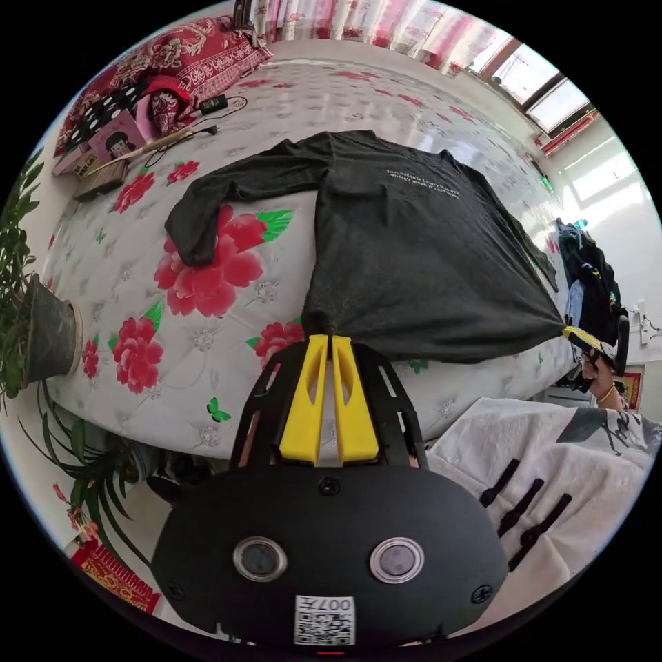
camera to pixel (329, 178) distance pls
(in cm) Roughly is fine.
30 cm.
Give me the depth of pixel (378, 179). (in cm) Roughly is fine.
33 cm.
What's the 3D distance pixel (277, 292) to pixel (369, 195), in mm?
267 mm.
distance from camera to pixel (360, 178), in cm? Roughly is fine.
32 cm.
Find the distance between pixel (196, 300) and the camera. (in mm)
263 mm.
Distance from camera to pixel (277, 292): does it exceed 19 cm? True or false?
True.
